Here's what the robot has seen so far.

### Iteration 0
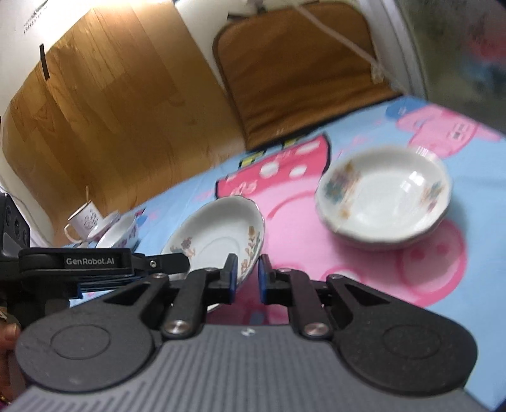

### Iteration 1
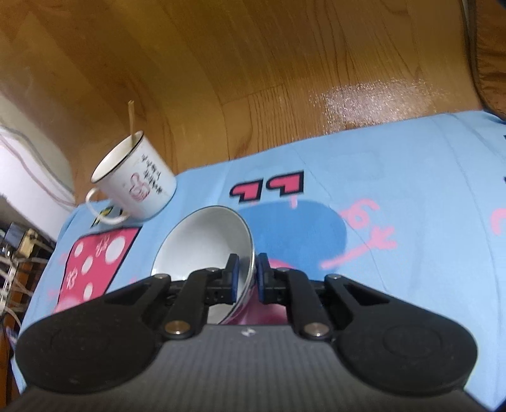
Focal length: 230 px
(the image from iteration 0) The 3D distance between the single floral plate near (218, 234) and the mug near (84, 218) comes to 50.1 cm.
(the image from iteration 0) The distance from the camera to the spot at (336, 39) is 41.8 cm.

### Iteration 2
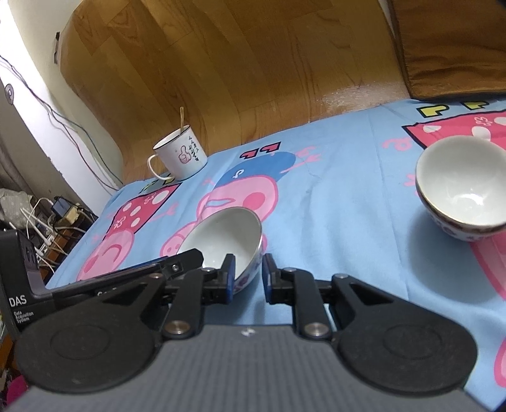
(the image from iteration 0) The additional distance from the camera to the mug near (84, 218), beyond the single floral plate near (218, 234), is 30.5 cm.
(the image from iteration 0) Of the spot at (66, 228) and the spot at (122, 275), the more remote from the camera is the spot at (66, 228).
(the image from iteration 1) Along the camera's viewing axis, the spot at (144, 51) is 24.9 cm out.
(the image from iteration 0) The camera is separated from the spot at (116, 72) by 45.0 cm.
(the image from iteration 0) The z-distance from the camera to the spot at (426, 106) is 29.0 cm.
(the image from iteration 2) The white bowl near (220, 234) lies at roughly 20.7 cm from the camera.
